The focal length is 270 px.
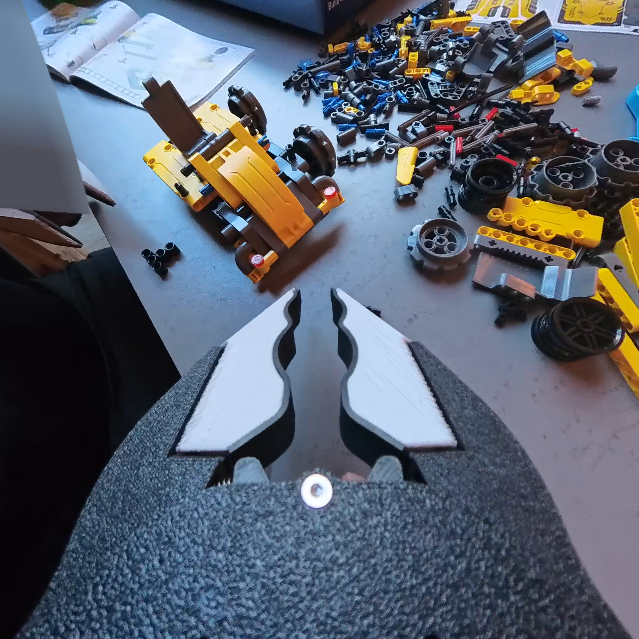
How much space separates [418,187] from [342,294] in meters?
0.13

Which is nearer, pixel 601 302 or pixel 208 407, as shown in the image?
pixel 208 407

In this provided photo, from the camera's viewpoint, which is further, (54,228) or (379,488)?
(54,228)

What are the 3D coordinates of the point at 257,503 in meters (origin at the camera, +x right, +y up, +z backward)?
(-0.011, -0.034, -0.050)

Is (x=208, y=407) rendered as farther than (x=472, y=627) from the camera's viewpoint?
Yes

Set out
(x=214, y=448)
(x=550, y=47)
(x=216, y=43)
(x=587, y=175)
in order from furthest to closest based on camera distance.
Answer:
(x=216, y=43) > (x=550, y=47) > (x=587, y=175) > (x=214, y=448)

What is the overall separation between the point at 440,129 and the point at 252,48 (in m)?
0.24

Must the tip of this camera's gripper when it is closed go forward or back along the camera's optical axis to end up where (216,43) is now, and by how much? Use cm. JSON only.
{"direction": "forward", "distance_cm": 15.4}

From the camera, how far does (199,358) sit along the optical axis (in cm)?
17.2

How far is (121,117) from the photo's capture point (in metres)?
0.28

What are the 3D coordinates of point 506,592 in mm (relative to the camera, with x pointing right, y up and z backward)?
(28, -41, -40)

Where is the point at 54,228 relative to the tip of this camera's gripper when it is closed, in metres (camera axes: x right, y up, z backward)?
(-0.175, 0.046, -0.025)

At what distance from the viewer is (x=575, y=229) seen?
0.547 feet

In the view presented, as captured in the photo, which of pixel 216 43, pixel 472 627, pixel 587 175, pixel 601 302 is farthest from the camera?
pixel 216 43

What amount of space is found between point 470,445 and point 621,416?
13.7 centimetres

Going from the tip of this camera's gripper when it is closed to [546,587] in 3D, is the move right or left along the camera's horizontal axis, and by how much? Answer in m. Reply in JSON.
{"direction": "right", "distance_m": 0.035}

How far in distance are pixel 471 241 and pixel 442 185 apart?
0.177ft

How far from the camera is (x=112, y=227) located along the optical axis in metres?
0.22

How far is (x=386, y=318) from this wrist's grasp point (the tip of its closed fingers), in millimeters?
47

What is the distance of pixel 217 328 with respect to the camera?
17.8cm

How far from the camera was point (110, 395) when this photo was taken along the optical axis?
10.39 inches

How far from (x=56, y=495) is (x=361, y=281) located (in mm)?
291

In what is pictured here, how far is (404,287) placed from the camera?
175 mm

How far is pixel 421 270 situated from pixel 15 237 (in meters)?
1.13

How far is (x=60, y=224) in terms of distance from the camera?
25.5 cm

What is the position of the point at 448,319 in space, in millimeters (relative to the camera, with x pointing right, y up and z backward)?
(79, 0, -163)

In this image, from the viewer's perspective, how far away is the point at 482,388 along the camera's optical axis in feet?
0.48
